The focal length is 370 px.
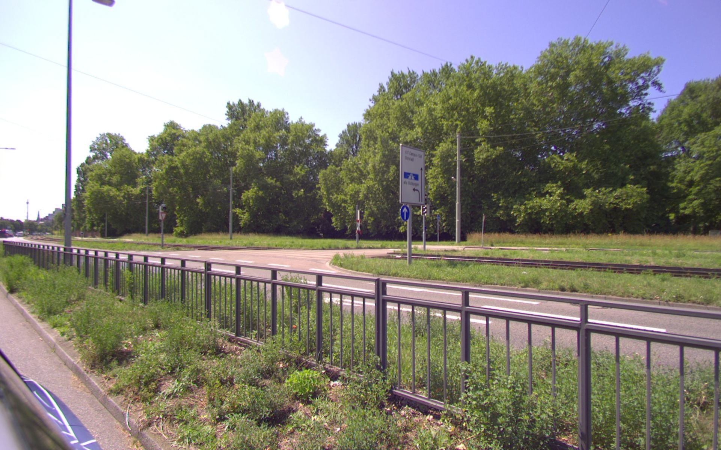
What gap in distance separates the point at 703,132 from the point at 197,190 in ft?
248

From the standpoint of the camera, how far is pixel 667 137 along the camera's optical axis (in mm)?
54613

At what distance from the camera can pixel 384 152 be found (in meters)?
48.3

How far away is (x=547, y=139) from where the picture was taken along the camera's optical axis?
42110 millimetres

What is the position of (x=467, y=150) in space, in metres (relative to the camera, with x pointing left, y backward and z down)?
(-13.22, -44.11, -8.35)

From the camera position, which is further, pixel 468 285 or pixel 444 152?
pixel 444 152

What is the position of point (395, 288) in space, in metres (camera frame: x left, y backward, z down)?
(-1.17, -10.77, 1.80)

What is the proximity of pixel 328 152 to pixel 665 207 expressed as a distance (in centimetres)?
5210

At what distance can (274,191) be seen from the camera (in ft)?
209

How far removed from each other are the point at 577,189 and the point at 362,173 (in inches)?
1114

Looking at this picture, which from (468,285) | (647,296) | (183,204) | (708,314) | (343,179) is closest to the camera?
(708,314)

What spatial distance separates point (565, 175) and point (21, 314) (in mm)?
43277

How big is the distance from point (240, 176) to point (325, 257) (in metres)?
48.5

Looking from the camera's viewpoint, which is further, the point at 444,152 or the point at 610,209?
the point at 444,152

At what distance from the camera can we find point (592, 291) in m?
9.10

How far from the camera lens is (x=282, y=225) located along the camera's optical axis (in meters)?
63.7

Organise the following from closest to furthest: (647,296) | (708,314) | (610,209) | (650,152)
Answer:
(708,314)
(647,296)
(610,209)
(650,152)

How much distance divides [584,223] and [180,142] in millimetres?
68846

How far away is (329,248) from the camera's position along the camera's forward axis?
30.0 m

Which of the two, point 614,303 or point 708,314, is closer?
point 708,314

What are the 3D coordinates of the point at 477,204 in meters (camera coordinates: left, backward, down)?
(-14.07, -43.03, -2.16)

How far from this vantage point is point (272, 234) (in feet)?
212

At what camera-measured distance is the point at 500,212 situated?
40209mm
